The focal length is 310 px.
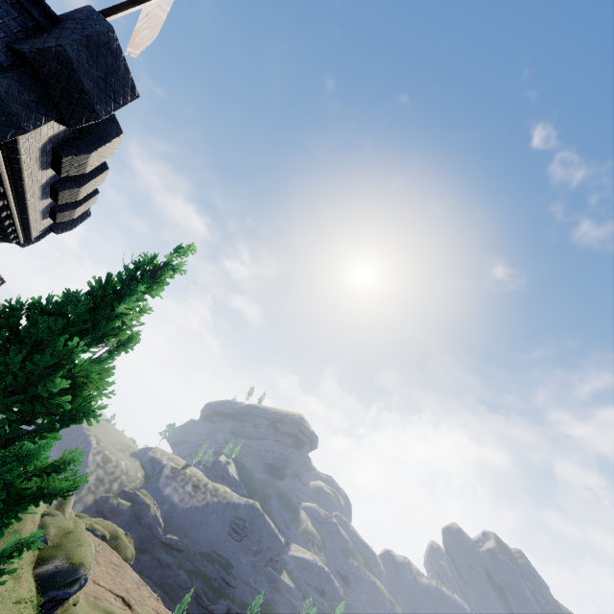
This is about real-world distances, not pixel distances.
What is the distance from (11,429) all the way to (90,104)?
648 cm

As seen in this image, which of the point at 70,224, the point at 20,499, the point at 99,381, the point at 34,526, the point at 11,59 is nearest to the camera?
the point at 20,499

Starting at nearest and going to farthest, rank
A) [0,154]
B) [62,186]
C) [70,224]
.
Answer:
[0,154] < [62,186] < [70,224]

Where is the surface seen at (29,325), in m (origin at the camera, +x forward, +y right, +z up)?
(4.04, -3.65, -0.25)

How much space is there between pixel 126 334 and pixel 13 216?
8.71 metres

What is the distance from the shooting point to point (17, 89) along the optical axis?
564 cm

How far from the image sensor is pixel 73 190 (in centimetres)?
1012

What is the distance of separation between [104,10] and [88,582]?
193ft

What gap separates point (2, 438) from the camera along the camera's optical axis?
393 centimetres

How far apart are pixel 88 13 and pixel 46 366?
24.5 feet

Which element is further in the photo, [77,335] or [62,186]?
[62,186]

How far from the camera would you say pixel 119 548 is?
54.8 metres

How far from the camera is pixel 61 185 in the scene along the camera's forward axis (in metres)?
9.80

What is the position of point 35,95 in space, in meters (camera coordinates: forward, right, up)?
(5.91, -5.22, 4.07)

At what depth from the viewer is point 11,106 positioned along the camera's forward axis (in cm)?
568

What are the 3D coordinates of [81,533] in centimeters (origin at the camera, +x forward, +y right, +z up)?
(3300, -2429, -2439)

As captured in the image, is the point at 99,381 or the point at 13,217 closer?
the point at 99,381

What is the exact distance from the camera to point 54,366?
3.89m

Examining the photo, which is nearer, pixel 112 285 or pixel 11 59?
pixel 112 285

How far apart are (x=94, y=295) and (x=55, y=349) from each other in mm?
1288

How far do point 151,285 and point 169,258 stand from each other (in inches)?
23.2

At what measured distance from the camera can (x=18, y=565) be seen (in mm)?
26062

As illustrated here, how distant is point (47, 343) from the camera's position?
152 inches
